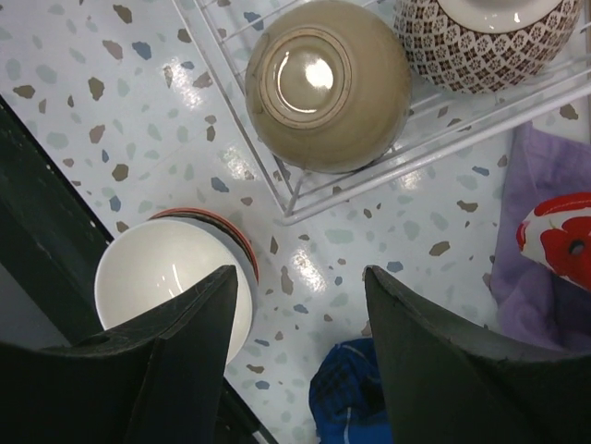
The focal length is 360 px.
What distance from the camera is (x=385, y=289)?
11.3cm

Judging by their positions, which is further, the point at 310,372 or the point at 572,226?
the point at 310,372

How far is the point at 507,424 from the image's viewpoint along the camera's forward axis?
2.02 inches

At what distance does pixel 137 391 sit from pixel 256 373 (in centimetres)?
36.2

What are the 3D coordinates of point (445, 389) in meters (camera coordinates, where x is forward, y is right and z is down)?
(0.065, 0.026, 0.029)

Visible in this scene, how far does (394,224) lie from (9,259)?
0.393 metres

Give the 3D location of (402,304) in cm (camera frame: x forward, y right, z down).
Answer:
(9.7, 2.7, 2.1)

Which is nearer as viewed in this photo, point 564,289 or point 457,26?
point 457,26

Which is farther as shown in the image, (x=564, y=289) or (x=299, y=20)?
(x=564, y=289)

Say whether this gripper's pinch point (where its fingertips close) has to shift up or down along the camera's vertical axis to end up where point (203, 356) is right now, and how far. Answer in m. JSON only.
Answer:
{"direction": "down", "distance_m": 0.017}

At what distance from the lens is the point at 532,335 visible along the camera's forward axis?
29.0 cm

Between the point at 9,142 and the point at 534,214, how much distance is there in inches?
18.23

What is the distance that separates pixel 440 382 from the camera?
2.65 inches

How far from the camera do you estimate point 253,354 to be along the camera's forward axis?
39.1cm

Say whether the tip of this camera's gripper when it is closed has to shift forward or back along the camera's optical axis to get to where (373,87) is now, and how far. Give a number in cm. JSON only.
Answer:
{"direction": "forward", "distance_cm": 5.5}

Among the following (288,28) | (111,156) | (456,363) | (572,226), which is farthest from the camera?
(111,156)

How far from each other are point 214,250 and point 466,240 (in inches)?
9.20

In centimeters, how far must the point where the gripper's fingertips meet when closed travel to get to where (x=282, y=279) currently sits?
22.1

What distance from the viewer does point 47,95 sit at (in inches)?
13.07

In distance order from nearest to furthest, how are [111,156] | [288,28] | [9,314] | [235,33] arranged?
[288,28], [235,33], [111,156], [9,314]

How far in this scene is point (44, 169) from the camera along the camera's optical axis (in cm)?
34.9

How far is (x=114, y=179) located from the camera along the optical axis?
1.145 ft

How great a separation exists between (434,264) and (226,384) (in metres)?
0.259

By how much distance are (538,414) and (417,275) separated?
32.5cm

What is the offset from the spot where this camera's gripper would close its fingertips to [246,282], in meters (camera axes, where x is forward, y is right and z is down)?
(0.095, -0.037, 0.019)

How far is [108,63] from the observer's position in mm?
322

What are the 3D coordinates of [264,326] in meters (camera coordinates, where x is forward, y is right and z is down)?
(0.381, -0.040, 0.103)
